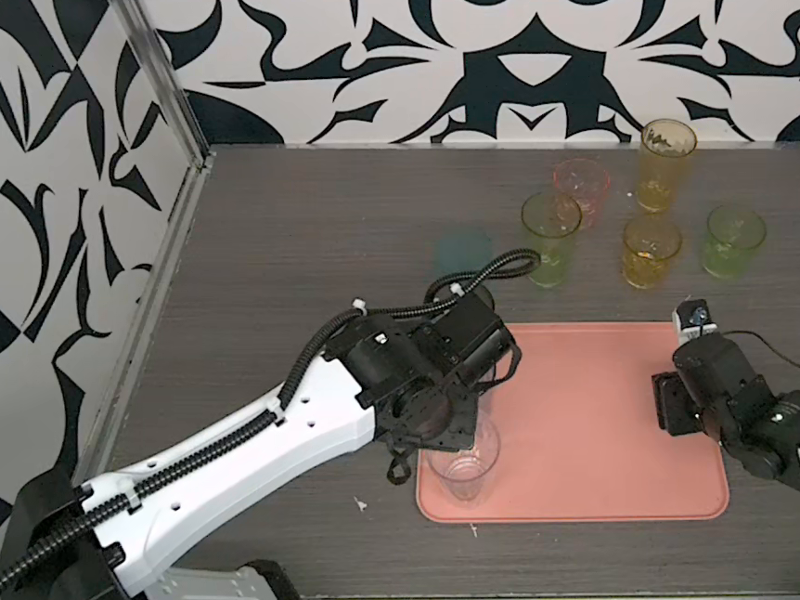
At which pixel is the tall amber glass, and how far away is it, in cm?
(664, 165), 111.8 cm
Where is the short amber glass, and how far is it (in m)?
(648, 250), 1.078 m
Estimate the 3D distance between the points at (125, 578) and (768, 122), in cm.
116.8
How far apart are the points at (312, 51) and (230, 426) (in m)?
0.802
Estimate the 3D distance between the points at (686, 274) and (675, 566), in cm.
42.3
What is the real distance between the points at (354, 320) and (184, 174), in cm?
86.5
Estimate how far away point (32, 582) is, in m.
0.436
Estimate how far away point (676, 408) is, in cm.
79.8
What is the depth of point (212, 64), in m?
1.151
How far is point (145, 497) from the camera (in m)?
0.425
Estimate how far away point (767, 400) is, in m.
0.684
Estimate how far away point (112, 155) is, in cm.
103.2
